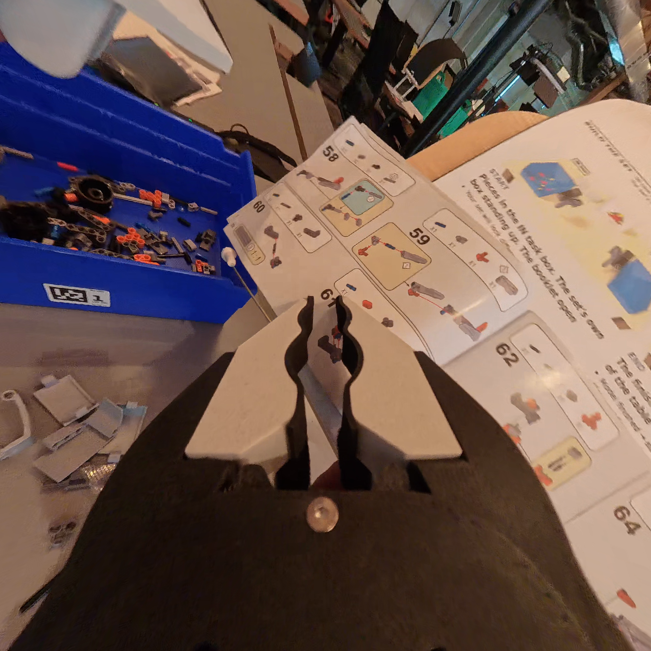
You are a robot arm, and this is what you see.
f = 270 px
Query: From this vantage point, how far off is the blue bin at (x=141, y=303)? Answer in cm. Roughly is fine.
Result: approximately 26 cm
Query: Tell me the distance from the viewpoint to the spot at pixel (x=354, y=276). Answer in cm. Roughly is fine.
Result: approximately 16 cm
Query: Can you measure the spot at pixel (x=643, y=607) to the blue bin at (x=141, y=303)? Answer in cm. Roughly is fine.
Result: approximately 38 cm
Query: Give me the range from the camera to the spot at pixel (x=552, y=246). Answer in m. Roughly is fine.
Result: approximately 0.16 m
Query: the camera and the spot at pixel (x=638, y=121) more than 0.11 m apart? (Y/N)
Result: Y
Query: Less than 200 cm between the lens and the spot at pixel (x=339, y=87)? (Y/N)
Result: N
